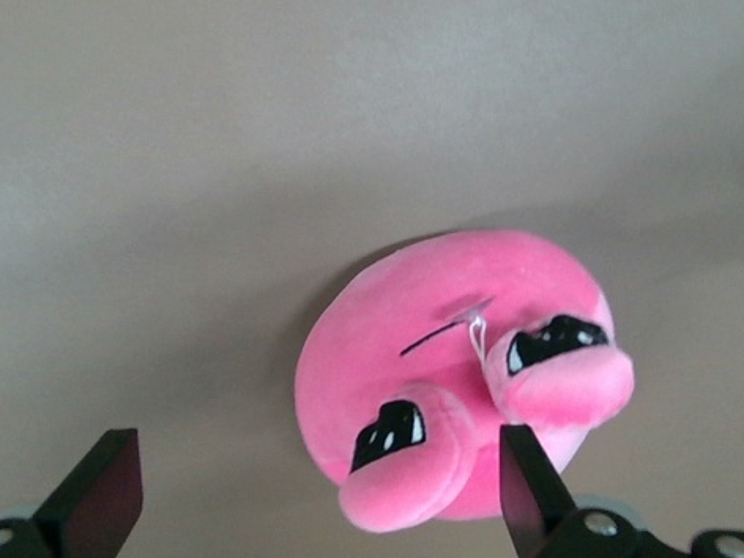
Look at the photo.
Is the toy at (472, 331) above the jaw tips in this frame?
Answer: Yes.
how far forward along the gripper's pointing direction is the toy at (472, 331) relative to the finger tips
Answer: 0.109 metres ahead.
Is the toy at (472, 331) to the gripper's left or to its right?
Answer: Right, no doubt.
